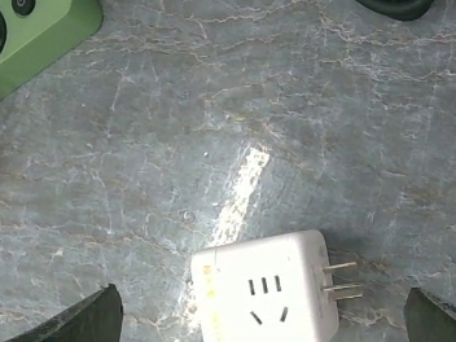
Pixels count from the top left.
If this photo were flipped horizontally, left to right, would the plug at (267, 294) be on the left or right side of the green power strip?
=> Left
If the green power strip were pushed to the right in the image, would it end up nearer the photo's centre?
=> Yes
